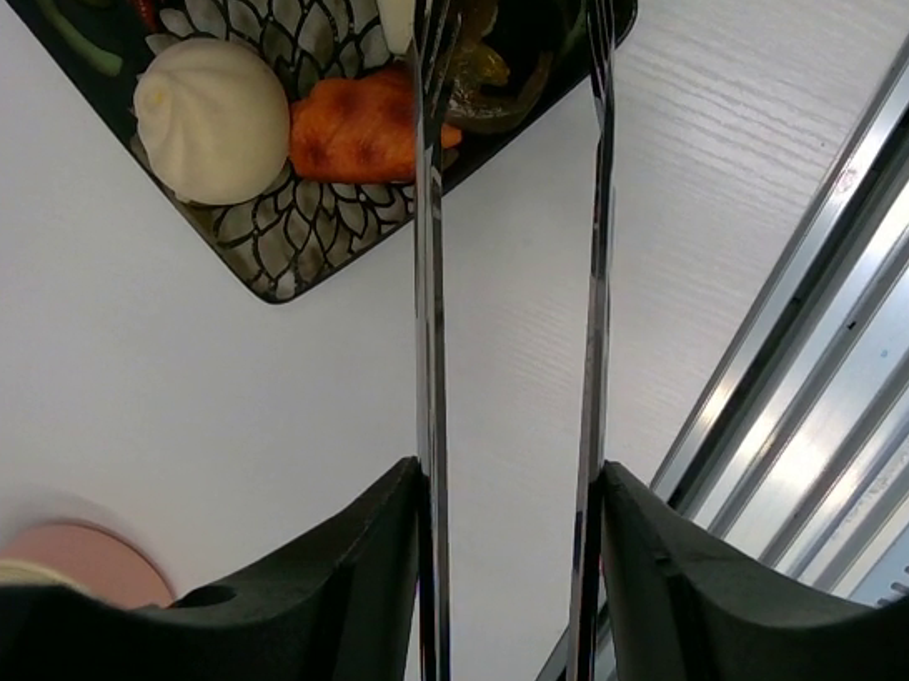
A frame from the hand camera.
the orange carrot grasp width ... 5cm
closest to lens, the round bun or the plate ... The round bun
